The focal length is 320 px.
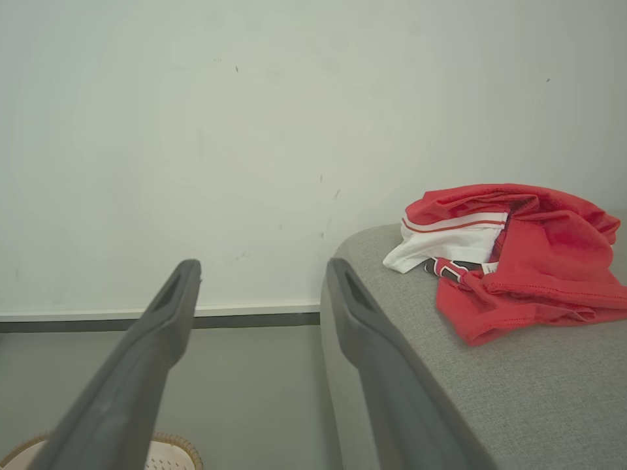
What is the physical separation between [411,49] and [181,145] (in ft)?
1.483

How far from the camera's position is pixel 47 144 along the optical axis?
585 millimetres

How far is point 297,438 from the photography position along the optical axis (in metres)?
0.545

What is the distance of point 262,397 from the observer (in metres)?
0.620

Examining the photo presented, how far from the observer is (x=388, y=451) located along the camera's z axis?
62mm

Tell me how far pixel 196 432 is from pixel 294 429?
0.611 ft

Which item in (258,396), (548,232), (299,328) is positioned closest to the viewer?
(548,232)

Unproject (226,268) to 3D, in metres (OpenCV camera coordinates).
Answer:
(-0.205, 0.079, 0.729)

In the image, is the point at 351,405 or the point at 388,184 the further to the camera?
the point at 388,184

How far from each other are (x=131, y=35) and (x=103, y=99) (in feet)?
0.413

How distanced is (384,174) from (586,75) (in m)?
0.391

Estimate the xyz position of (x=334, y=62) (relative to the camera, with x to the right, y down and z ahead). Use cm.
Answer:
(3.5, -30.3, 58.1)

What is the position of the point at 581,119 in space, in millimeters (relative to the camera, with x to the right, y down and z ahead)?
(507, -219, 650)

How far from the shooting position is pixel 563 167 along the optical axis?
0.688m

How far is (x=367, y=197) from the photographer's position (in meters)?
0.686

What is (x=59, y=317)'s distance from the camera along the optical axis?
73.3 cm

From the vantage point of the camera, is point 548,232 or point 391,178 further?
point 391,178

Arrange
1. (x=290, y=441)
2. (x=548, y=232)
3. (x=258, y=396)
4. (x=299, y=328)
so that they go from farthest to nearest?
(x=299, y=328) → (x=258, y=396) → (x=290, y=441) → (x=548, y=232)

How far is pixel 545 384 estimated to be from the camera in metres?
0.251

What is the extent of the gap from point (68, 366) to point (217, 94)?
71.4cm

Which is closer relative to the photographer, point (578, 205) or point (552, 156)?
point (578, 205)

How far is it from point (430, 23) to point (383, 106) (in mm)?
144

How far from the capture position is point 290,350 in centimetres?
73.6
